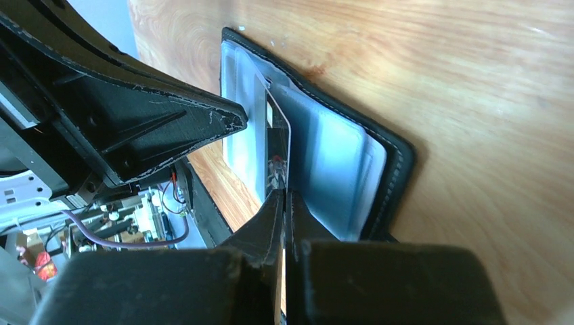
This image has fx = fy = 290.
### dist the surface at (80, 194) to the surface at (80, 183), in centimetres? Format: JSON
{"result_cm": 0.7}

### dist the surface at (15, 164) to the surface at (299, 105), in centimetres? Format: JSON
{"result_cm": 15.8}

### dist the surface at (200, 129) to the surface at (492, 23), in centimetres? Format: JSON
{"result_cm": 14.5}

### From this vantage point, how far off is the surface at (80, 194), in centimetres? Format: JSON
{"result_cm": 14.9}

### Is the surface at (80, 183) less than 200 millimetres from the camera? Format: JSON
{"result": true}

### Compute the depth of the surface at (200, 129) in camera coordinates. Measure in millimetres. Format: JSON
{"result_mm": 173}

